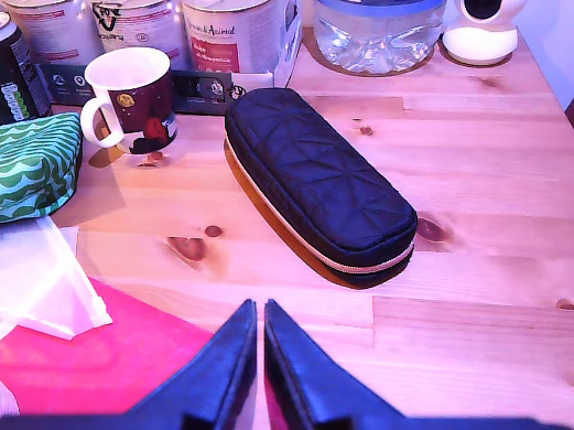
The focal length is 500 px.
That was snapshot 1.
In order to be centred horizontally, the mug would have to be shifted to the right.
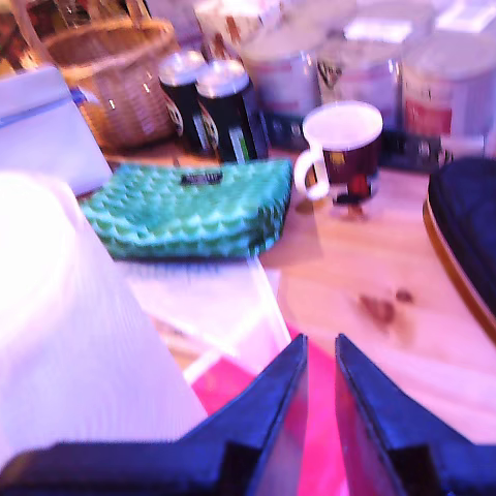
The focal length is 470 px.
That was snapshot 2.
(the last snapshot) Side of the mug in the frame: right.
